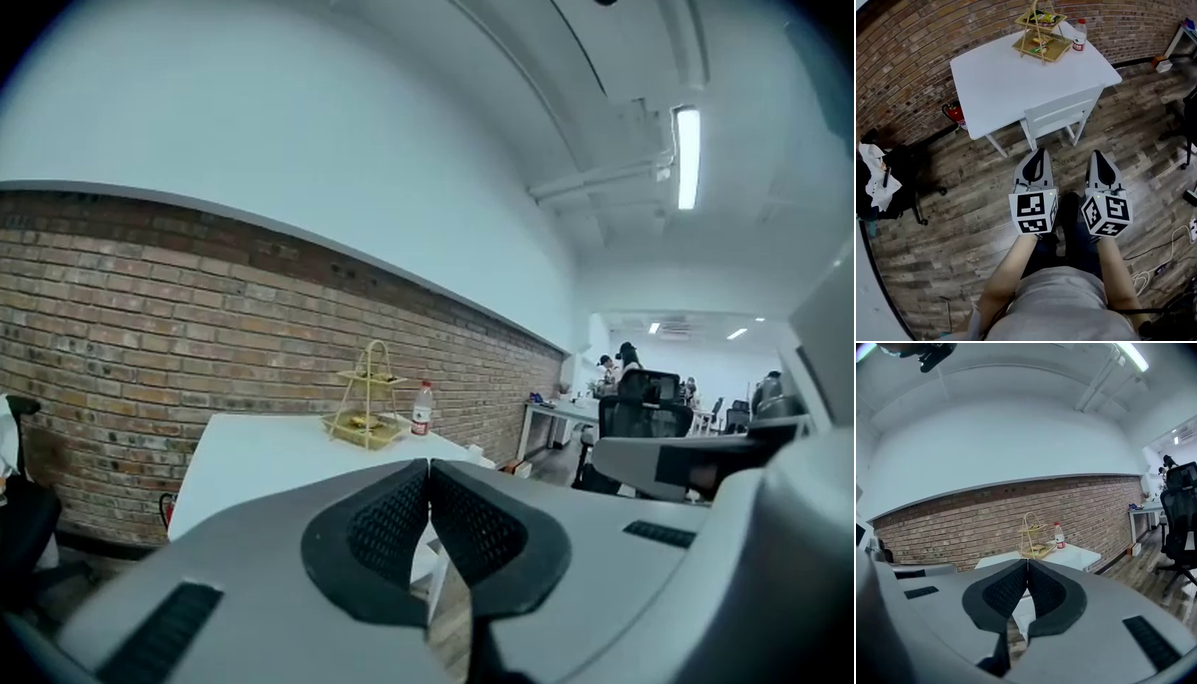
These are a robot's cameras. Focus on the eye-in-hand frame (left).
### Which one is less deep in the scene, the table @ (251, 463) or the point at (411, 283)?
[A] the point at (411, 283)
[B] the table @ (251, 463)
[B]

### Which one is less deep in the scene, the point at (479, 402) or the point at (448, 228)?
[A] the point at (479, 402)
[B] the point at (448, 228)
[B]

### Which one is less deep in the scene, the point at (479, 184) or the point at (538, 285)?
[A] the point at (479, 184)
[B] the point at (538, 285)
[A]

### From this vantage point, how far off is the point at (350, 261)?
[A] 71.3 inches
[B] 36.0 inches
[B]

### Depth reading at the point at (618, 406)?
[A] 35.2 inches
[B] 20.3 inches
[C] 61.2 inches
[A]

